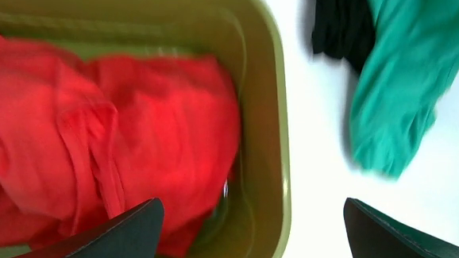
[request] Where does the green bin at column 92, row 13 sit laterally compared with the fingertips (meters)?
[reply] left by 0.152
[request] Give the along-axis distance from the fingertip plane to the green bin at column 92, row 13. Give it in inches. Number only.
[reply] 8.4
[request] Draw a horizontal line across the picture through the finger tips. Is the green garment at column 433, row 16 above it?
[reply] yes
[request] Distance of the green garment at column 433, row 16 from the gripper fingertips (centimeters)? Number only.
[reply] 40.8
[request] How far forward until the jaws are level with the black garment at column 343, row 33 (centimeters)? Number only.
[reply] 33.0
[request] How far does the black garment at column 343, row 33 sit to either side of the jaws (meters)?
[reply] right by 0.121
